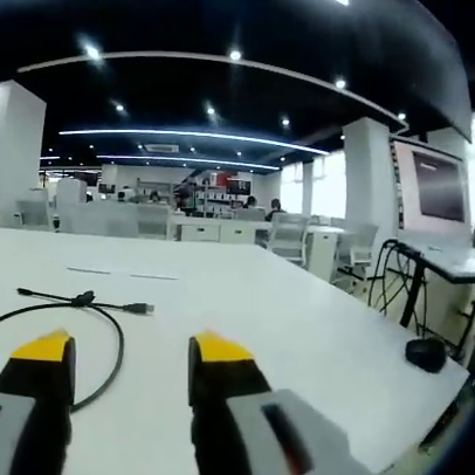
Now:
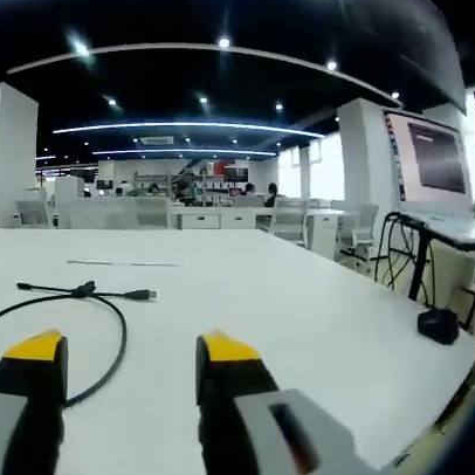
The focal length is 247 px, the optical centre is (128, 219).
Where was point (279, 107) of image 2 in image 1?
[285, 122]
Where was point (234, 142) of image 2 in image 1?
[238, 154]
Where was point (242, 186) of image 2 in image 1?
[244, 199]
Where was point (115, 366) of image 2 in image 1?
[111, 378]
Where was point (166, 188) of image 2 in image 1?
[168, 197]
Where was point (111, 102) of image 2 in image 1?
[119, 107]
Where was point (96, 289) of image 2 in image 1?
[95, 299]
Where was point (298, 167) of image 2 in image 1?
[301, 183]
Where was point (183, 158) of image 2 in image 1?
[186, 167]
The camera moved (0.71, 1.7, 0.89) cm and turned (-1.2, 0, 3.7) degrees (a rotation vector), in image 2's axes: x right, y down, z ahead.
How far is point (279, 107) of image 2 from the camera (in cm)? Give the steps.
In image 1: (285, 122)
Lens distortion: too large to triangulate
Depth by eye ≈ 409.6 cm
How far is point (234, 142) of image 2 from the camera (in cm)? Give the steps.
In image 1: (238, 154)
Lens distortion: too large to triangulate
Depth by eye ≈ 573.0 cm
